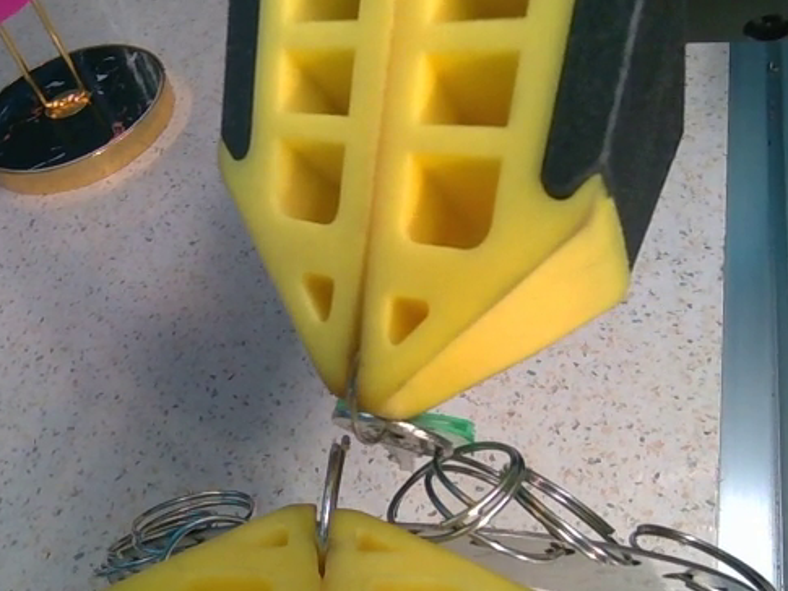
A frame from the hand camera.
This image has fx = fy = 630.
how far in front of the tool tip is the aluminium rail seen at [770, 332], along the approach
19.0 cm
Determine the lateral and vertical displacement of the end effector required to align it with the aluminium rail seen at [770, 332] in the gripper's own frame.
right 20.6 cm, down 6.6 cm
